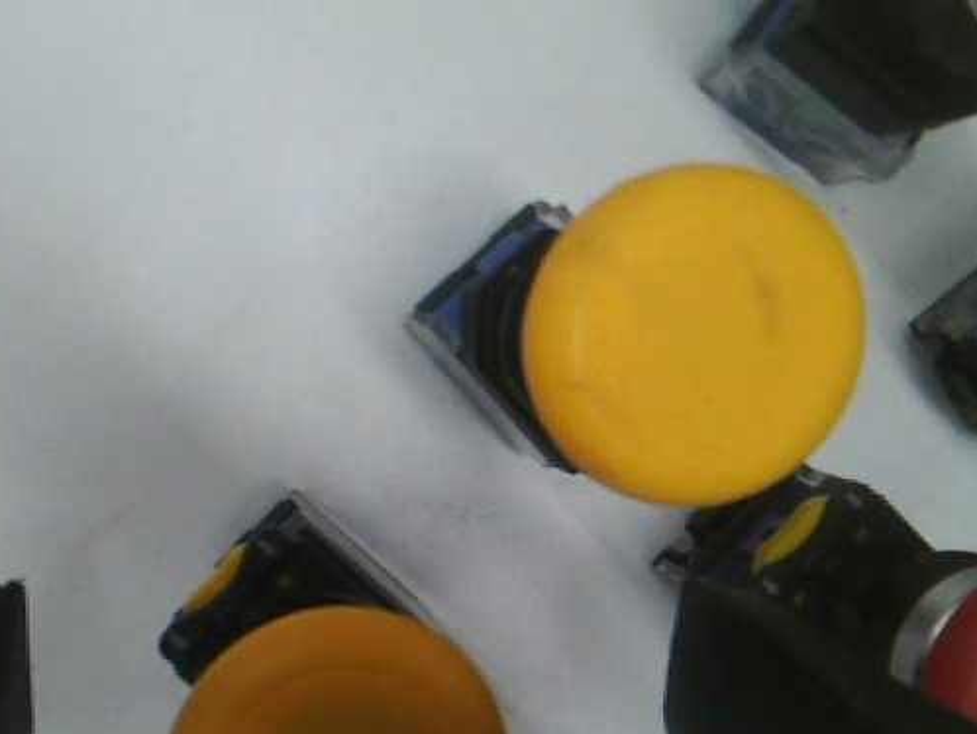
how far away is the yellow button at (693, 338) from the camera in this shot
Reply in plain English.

Seen from the camera, the yellow button at (693, 338) lies at a depth of 10.5 cm.

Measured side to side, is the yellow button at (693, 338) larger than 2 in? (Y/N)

N

